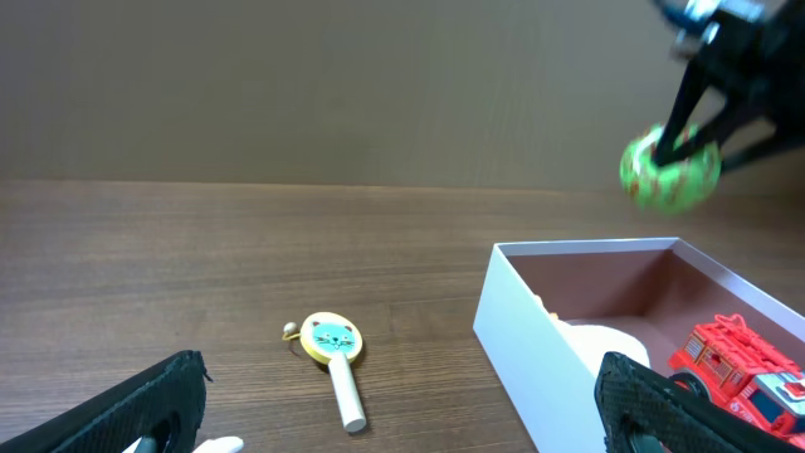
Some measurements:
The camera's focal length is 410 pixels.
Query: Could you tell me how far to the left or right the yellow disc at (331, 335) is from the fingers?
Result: Left: 2 inches
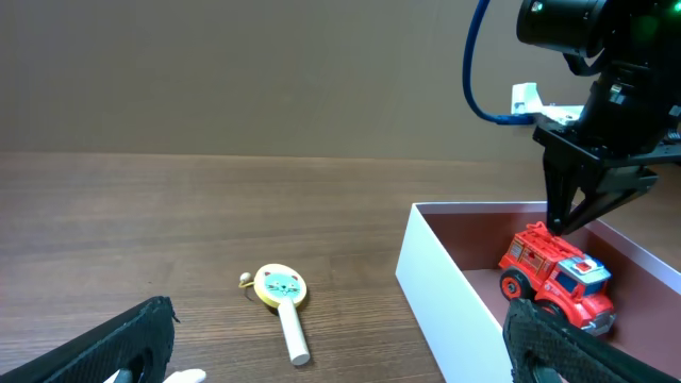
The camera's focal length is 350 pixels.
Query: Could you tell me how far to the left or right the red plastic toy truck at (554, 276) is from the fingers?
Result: Right: 8 inches
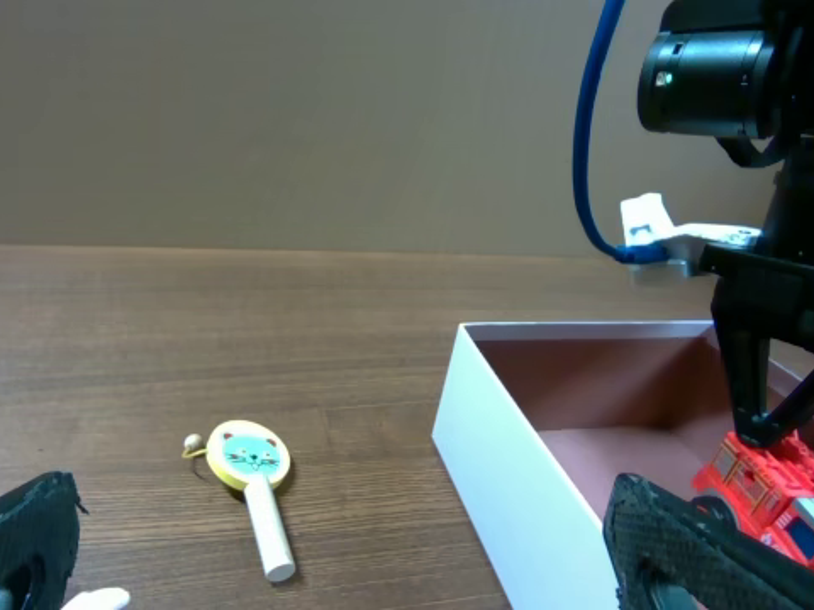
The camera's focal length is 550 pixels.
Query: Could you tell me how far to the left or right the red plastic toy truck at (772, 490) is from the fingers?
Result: Right: 9 inches
